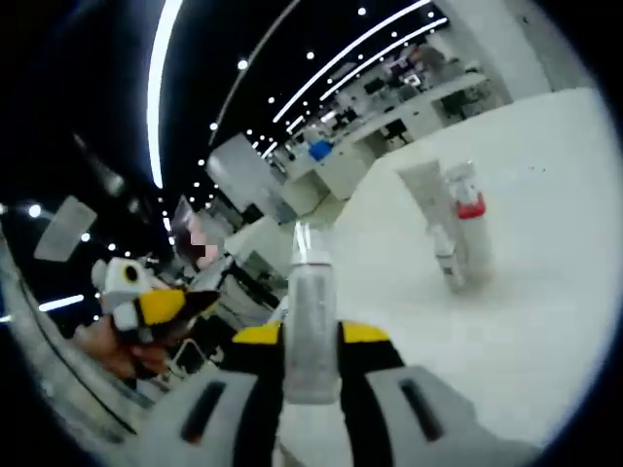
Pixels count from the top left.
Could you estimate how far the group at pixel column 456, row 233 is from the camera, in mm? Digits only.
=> 197
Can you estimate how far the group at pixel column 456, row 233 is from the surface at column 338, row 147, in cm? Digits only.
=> 296.5
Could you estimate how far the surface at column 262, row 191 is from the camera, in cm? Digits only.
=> 450.6
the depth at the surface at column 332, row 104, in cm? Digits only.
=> 525.2
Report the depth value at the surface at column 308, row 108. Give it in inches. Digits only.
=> 204.9
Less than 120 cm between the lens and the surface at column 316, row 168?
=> no
